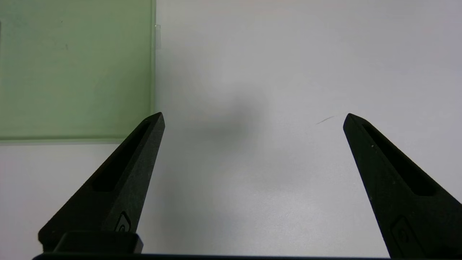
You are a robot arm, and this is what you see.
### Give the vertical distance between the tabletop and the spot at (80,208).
Its height is 0.204 m.

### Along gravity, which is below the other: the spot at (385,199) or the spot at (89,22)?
It's the spot at (89,22).

